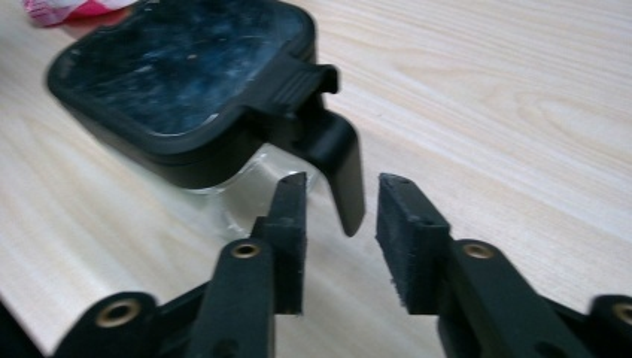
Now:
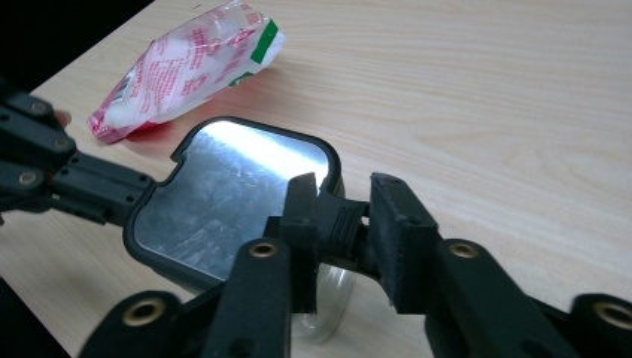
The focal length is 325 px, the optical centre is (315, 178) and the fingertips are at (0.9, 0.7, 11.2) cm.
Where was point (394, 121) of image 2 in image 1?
[373, 47]
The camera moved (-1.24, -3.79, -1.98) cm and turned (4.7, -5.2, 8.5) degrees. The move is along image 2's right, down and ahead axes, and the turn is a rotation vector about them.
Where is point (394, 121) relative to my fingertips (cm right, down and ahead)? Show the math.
Match in image 1: (373, 47)
Lens distortion: small
Corrected for the turn = (373, 47) rotated by (-4.7, 5.2, -8.5) degrees = (384, 66)
Shift in y = 66 − 121 = -55 px
Pixels from centre = 66 − 178 = -112 px
Depth = (focal length × move down − pixels from centre × move ahead) ÷ shift = (325 × (-3.79) − (-112) × (-1.98)) ÷ (-55) = (-1231.75 − 221.76) ÷ (-55) = -1453.51 ÷ (-55) = 26.4 cm
Right of the camera = (x − centre x) × depth ÷ focal length = (394 − 315) × 26.4 ÷ 325 = 6.4 cm
Down from the camera = (y − centre y) × depth ÷ focal length = (121 − 178) × 26.4 ÷ 325 = -4.6 cm
Offset = (right, down, depth) − fingertips = (6.4, -4.6, 26.4) − (0.9, 0.7, 11.2) = (5.5, -5.3, 15.2) cm
If I closed now, would that point be between the fingertips? no
